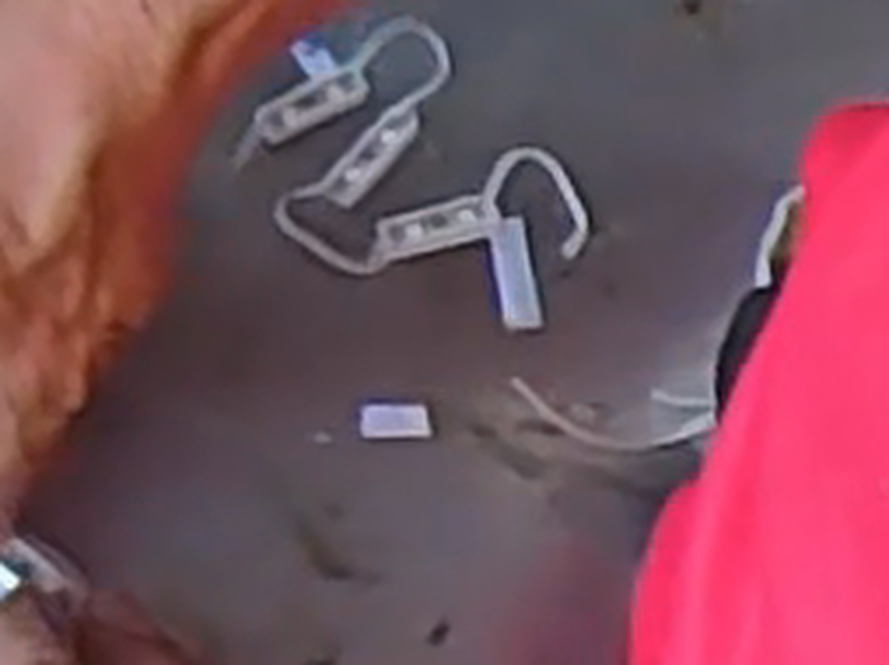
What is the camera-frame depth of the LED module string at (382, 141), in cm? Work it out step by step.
Opposite edges: (357, 37), (569, 262)
True size across the line of sight ≈ 6.8 cm
Size in the image = √((569 − 357)² + (262 − 37)²) = 309 px
Focal length ≈ 2240 px
Distance from the camera = focal length × true size / size in the image = 2240 × 6.8 / 309 = 49.3 cm
